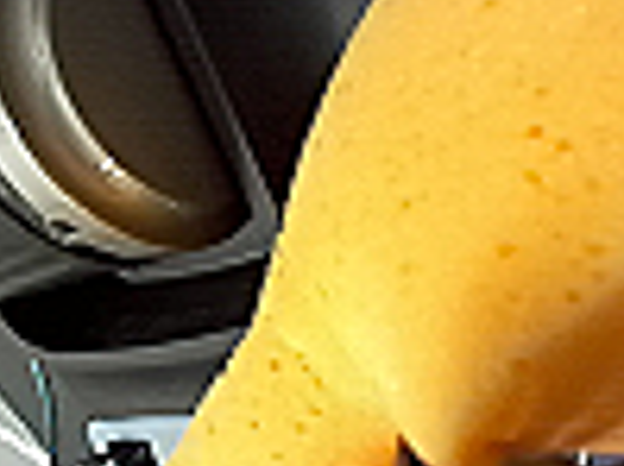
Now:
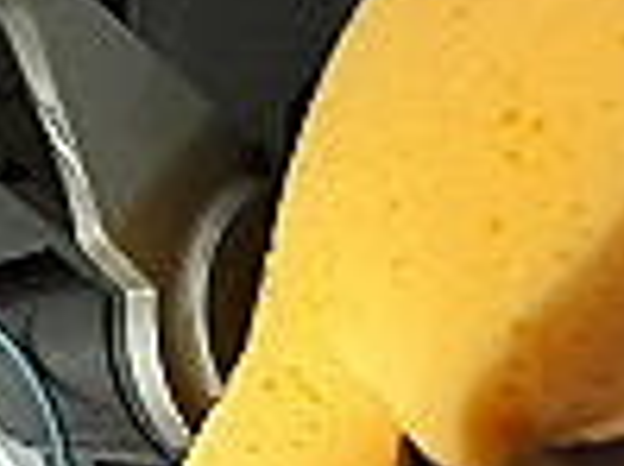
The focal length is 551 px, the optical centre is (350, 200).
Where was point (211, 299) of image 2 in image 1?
[57, 38]
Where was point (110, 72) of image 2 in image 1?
out of view
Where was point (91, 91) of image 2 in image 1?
out of view
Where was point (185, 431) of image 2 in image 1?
[61, 194]
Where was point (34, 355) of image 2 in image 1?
out of view
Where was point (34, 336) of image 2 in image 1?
out of view
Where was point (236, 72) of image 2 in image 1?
out of view
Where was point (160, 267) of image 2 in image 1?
out of view
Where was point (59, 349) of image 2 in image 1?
out of view
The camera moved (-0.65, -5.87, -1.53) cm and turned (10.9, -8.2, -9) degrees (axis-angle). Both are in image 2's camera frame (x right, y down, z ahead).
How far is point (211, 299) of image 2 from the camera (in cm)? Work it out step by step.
In image 1: (57, 38)
Lens distortion: small
With the camera's turn undone = (57, 38) rotated by (-10.9, 8.2, 9) degrees = (179, 120)
Shift in y = 120 - 299 = -179 px
Pixels from centre = 120 - 200 = -80 px
Depth = (focal length * move down - pixels from centre * move ahead) / shift = (551 * (-5.87) - (-80) * (-1.53)) / (-179) = (-3234.37 - 122.4) / (-179) = -3356.77 / (-179) = 18.8 cm
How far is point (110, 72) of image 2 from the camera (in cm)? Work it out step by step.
In image 1: out of view, so can't triangulate
Depth ~ 18.6 cm
